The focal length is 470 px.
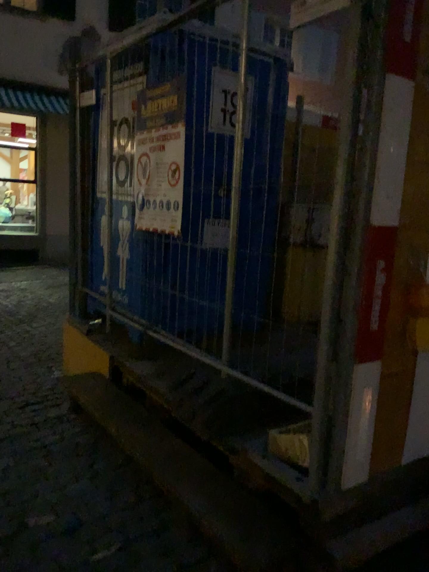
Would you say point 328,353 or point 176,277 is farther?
point 176,277

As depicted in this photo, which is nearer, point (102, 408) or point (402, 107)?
point (402, 107)

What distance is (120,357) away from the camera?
337 centimetres

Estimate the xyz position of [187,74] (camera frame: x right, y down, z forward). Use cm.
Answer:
(-17, -135, 309)

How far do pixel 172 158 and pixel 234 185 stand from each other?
59cm

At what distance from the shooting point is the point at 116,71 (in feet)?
11.7

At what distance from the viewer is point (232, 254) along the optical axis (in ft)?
7.69

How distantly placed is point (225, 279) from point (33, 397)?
220cm

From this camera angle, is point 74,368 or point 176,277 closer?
point 176,277

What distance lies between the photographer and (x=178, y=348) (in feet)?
9.23

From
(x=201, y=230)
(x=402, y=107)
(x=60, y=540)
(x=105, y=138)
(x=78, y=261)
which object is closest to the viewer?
(x=402, y=107)

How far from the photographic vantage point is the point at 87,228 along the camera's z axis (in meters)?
4.21

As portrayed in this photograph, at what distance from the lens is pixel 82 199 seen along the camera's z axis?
4184 mm

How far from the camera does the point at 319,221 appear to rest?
4090 millimetres

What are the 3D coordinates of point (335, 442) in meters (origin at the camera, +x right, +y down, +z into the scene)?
(0.46, 0.62, 1.80)

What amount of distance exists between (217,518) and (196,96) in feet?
8.01

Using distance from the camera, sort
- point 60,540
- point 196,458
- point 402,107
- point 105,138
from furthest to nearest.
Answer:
point 105,138, point 196,458, point 60,540, point 402,107

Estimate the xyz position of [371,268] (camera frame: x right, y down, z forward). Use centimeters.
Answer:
(57, -4, 172)

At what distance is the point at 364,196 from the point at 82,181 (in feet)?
10.1

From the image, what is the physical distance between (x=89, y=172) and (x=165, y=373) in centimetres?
208

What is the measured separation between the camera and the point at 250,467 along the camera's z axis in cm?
223

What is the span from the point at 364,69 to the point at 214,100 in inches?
69.4

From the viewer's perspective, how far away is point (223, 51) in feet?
10.5
